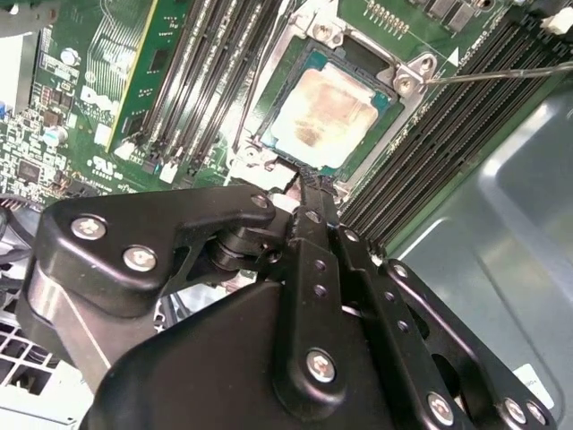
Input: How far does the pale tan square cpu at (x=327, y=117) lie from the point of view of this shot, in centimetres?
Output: 17.5 cm
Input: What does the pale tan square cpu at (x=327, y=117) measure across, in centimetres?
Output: 4.3 cm
